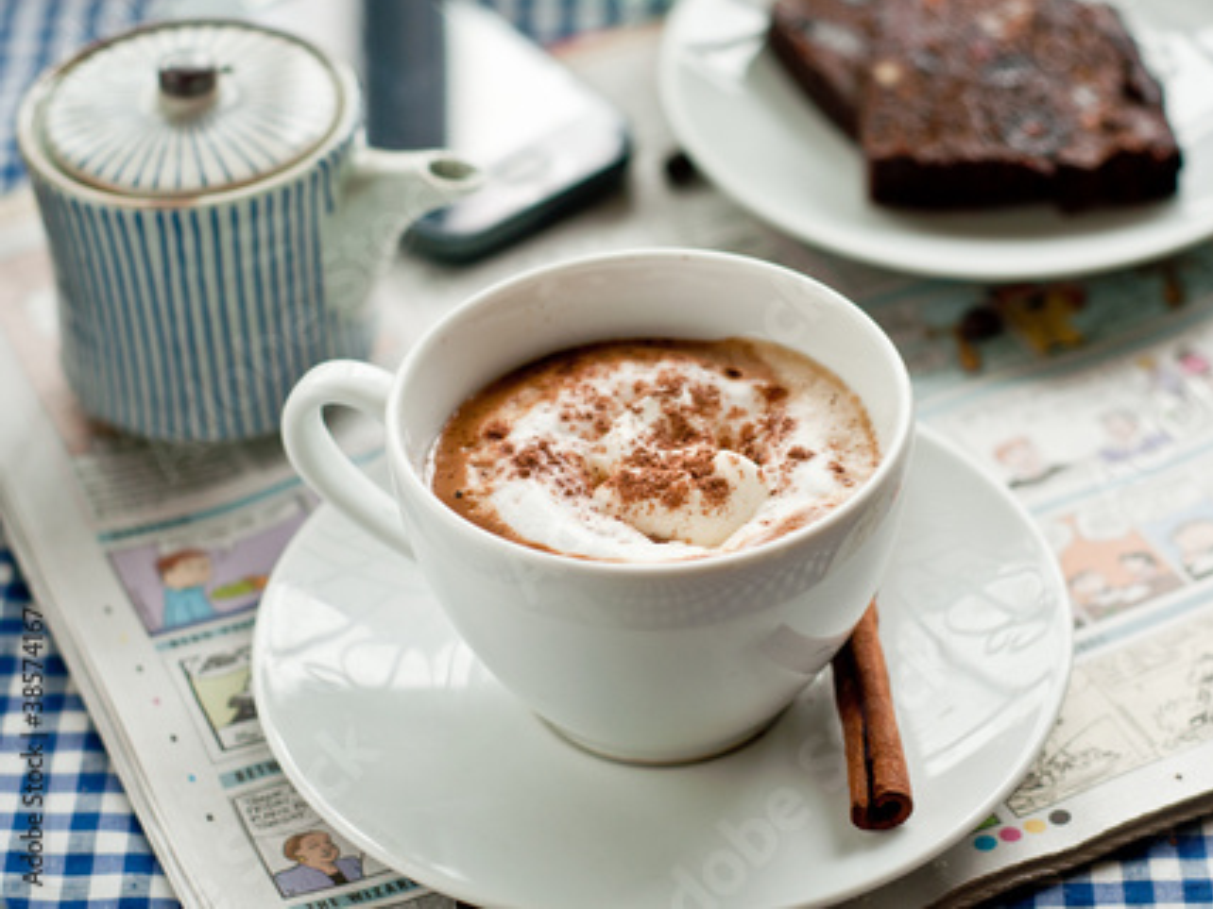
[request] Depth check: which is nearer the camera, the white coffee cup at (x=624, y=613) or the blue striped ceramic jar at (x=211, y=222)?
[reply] The white coffee cup.
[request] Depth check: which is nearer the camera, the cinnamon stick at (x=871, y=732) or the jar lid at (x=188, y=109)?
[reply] The cinnamon stick.
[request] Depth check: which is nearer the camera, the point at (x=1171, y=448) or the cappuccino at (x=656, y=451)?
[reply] The cappuccino at (x=656, y=451).
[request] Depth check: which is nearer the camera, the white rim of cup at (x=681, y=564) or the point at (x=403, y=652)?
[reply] The white rim of cup at (x=681, y=564).
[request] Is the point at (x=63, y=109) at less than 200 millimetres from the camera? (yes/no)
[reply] No.
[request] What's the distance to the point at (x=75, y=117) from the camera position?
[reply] 50.2 centimetres.
